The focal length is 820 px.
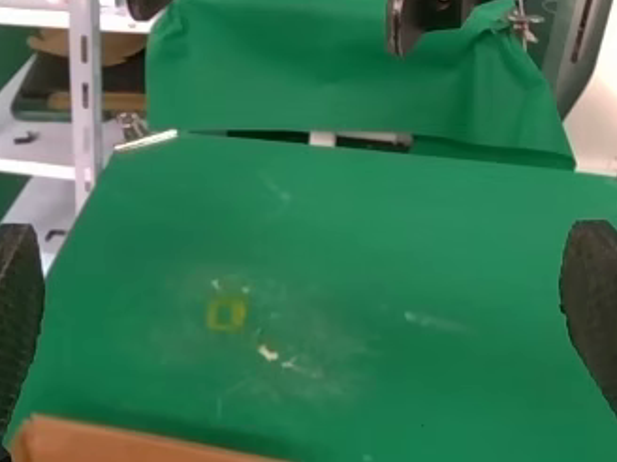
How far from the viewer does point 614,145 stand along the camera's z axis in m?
2.08

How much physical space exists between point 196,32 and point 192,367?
0.94 meters

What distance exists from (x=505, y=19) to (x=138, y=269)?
0.93 m

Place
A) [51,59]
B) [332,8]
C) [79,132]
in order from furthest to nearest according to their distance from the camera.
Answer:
[51,59], [332,8], [79,132]

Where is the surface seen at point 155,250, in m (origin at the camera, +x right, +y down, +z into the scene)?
(-0.140, 0.018, 0.737)

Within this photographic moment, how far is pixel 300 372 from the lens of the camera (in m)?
0.64

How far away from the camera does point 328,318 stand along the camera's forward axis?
0.69 m

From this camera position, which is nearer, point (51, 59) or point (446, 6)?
point (446, 6)

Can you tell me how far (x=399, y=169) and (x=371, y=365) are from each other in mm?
304

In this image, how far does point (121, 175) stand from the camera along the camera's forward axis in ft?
2.71

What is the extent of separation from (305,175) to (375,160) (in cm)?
8.9

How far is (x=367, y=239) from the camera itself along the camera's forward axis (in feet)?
2.60

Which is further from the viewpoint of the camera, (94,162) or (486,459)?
(94,162)

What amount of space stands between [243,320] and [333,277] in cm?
10.3

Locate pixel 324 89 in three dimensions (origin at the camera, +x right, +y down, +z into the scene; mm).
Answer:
(26, -259, 1488)

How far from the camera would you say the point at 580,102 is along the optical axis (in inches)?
80.41

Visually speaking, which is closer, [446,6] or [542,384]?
[446,6]

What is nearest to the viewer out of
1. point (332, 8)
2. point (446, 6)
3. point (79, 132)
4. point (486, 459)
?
point (446, 6)

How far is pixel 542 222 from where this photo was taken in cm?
85.4

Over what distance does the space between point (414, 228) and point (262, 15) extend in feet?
2.42

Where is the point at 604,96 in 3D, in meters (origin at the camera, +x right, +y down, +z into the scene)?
(0.708, -0.326, 2.018)

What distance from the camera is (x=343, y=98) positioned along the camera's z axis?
4.901 feet

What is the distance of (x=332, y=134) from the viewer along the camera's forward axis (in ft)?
5.05
